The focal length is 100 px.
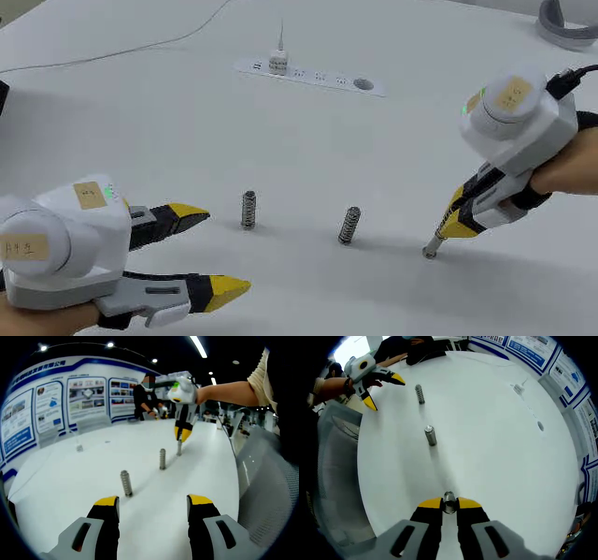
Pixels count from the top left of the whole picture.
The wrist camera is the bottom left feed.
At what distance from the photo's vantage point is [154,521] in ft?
0.421

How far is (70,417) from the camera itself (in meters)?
1.393

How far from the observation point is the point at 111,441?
1.685ft

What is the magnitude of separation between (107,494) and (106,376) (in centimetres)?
253.6

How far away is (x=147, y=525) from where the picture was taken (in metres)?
0.120

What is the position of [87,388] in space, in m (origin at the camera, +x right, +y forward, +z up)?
(-1.343, 1.455, 1.302)

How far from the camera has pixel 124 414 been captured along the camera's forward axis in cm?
240.5

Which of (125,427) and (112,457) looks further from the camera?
(125,427)

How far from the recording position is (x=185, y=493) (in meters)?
0.180

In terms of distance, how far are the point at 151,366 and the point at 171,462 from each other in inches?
148.26

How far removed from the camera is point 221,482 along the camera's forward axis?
0.192 metres

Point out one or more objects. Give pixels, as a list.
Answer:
- display wall (70, 396)

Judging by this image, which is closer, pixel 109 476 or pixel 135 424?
pixel 109 476

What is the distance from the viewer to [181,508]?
14.6 cm

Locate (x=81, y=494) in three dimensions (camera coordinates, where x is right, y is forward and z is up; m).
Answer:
(-0.156, 0.166, -0.100)

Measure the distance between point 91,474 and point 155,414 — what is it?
135.4 centimetres

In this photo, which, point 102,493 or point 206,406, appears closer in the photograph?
point 102,493

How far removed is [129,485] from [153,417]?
1.469 m
